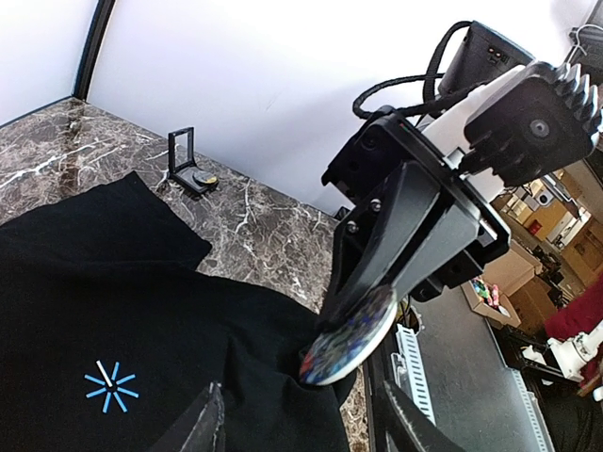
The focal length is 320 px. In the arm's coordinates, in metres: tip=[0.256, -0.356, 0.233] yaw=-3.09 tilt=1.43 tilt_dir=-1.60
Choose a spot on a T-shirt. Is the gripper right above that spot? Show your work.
T-shirt: at (116, 334)
Going straight down, the gripper lands at: (301, 398)
Offset right in the picture: about -0.096 m
Offset up in the picture: about 0.127 m
Picture right, in the arm's axes = (cos(yaw), sin(yaw)) = (cos(-3.09), sin(-3.09)) = (-0.999, -0.052)
Picture up, in the arm's axes = (-sin(yaw), cos(yaw)) = (0.052, -0.999)
Move = offset right * picture right + offset up * picture up = -0.096 * (-0.999, -0.052) + 0.127 * (0.052, -0.999) = (0.103, -0.122) m
Goal = tip + move = (0.256, -0.356) + (0.103, -0.122) = (0.359, -0.478) m
Distance to move = sqrt(0.103^2 + (-0.122)^2) = 0.160 m
Lined up (within 0.02 m)? 0.160 >= 0.02, so no
